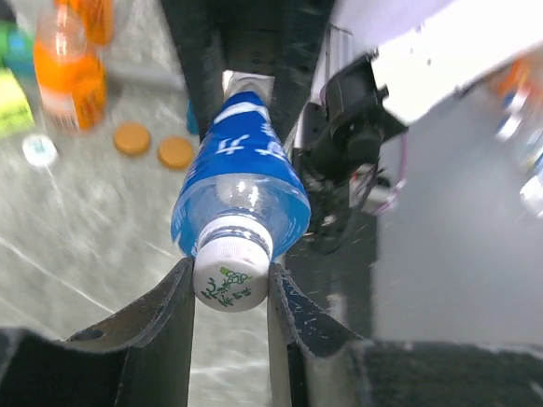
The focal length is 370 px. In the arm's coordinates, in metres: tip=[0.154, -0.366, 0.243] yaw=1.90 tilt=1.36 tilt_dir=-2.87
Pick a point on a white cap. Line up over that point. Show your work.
White cap: pixel (230, 268)
Spot straight below the gripper: (235, 269)
Error right in the picture ≈ -0.005 m
Error up in the picture ≈ -0.007 m
Picture right, in the arm's axes = (cos(yaw), sin(yaw)) = (cos(1.90), sin(1.90)) = (-0.323, 0.946)
Picture up, in the arm's axes = (-sin(yaw), cos(yaw)) = (-0.946, -0.323)
Move = error right × picture right + error up × picture up = -0.005 × (-0.323, 0.946) + (-0.007) × (-0.946, -0.323) = (0.008, -0.002) m
Target = tip + move = (0.154, -0.366) + (0.008, -0.002) = (0.162, -0.368) m
Length of the move = √(0.008² + (-0.002)²) = 0.008 m
Lined up to begin with (within 0.02 m)? 0.008 < 0.02, so yes
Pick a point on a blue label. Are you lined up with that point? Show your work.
Blue label: pixel (242, 144)
Spot straight below the gripper: (235, 269)
Error right in the picture ≈ -0.003 m
Error up in the picture ≈ 0.050 m
Picture right, in the arm's axes = (cos(yaw), sin(yaw)) = (cos(1.90), sin(1.90)) = (-0.323, 0.946)
Picture up, in the arm's axes = (-sin(yaw), cos(yaw)) = (-0.946, -0.323)
Move = error right × picture right + error up × picture up = -0.003 × (-0.323, 0.946) + 0.050 × (-0.946, -0.323) = (-0.046, -0.019) m
Target = tip + move = (0.154, -0.366) + (-0.046, -0.019) = (0.108, -0.385) m
Length of the move = √((-0.046)² + (-0.019)²) = 0.050 m
Lined up (within 0.02 m)? 0.050 ≥ 0.02, so no
